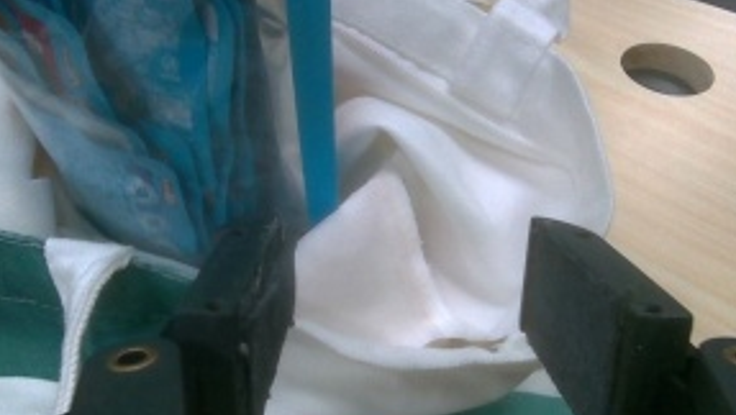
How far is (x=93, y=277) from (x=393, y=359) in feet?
0.251

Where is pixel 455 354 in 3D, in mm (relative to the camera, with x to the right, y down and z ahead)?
(22, 38, 142)

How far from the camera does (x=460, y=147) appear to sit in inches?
8.10

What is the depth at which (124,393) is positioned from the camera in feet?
0.196

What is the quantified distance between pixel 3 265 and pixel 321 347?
9.0 centimetres

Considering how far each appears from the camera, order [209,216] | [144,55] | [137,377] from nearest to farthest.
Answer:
1. [137,377]
2. [144,55]
3. [209,216]

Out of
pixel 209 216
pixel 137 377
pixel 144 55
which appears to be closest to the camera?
pixel 137 377

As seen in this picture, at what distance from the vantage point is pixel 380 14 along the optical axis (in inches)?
7.95

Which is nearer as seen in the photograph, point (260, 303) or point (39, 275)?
point (260, 303)

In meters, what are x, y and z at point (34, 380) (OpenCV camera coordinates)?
(-0.098, 0.051, 0.159)

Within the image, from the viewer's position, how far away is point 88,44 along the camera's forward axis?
0.144m

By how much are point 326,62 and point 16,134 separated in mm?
139

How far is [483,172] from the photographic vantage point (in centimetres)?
20.6

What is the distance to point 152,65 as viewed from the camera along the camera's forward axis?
5.68 inches

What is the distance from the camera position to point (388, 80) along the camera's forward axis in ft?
0.662

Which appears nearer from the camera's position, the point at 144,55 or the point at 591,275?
the point at 591,275

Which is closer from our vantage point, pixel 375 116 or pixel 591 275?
pixel 591 275

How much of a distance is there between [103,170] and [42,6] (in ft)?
0.180

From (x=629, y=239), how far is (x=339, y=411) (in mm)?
157

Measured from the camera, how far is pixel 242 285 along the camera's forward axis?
3.05 inches

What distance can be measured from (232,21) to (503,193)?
115mm

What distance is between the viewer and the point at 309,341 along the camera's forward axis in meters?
0.145

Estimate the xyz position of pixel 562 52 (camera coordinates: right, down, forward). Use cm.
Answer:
(11.4, -9.1, 33.2)
